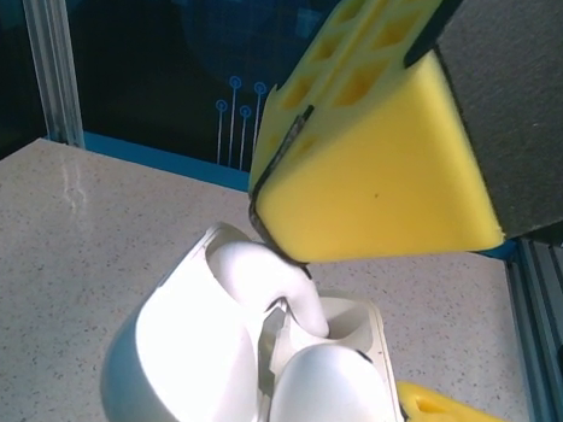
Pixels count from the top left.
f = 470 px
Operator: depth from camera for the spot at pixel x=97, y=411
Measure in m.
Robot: 0.385
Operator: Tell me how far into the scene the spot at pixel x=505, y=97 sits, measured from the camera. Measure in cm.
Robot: 6.8
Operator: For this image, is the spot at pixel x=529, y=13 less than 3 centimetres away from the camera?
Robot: No
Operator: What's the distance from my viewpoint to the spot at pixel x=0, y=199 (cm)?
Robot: 60.3
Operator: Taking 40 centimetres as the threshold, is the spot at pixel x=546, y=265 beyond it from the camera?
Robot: Yes
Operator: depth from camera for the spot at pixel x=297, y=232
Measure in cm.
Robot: 8.2
